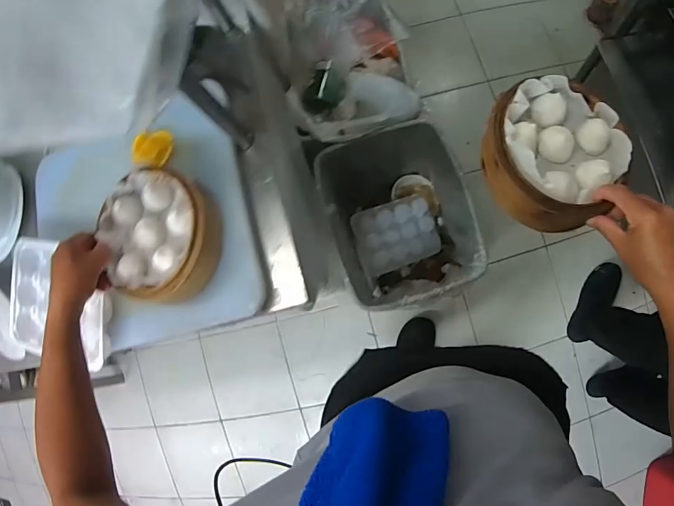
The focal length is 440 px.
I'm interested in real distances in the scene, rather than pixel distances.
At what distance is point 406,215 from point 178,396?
1.03m

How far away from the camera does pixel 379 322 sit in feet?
4.38

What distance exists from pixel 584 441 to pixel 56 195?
1.57 metres

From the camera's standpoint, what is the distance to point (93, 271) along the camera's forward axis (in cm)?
46.5

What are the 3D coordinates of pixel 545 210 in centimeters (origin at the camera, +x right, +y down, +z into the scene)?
(20.0, -3.8, 38.5)

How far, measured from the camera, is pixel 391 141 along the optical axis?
3.098 feet

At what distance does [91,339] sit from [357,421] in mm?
433

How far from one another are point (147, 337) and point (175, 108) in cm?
32.8

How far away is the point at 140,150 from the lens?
57.6 centimetres

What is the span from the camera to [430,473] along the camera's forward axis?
244mm

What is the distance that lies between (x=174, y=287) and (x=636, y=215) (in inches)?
19.36

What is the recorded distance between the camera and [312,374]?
4.442ft

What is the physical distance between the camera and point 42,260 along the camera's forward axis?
1.910ft

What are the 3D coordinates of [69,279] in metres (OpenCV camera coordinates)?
(-0.298, 0.037, 0.419)

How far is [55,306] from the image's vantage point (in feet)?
1.31

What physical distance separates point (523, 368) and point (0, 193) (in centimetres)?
104.7

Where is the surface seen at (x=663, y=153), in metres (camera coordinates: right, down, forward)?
(0.834, -0.236, 0.868)

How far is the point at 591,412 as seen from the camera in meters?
1.18
